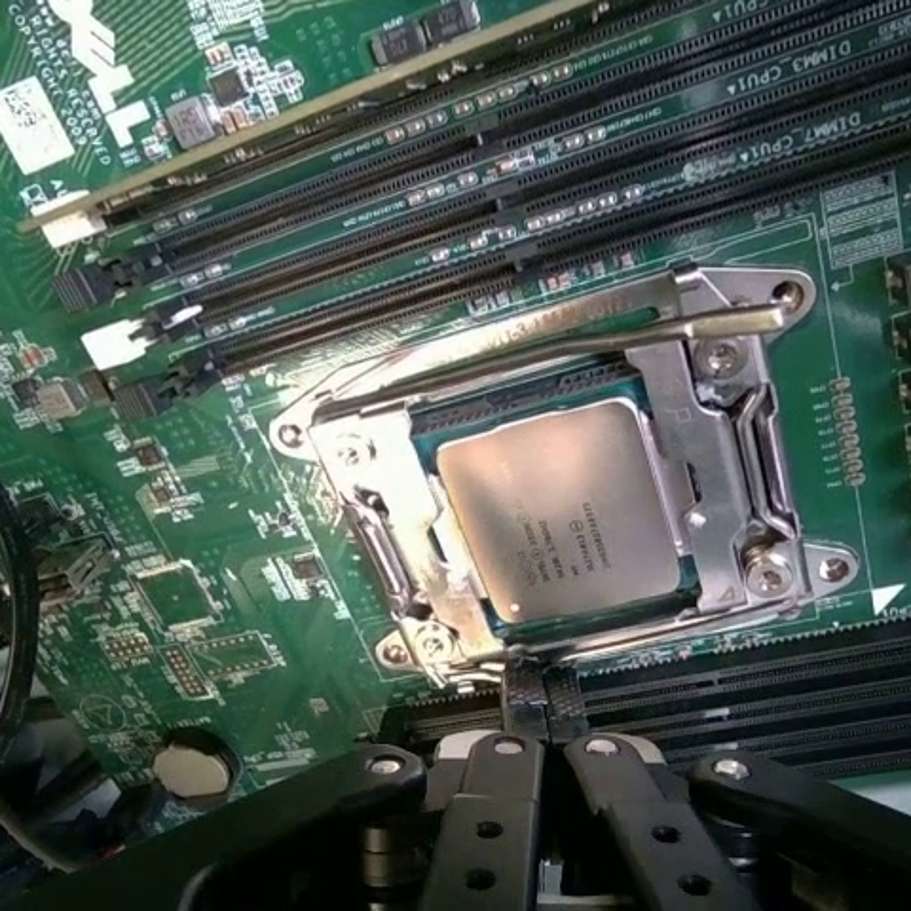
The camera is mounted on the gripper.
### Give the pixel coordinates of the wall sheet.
not in the image

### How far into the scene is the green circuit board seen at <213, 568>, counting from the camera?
~16.7cm

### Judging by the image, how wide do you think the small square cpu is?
~3.8cm

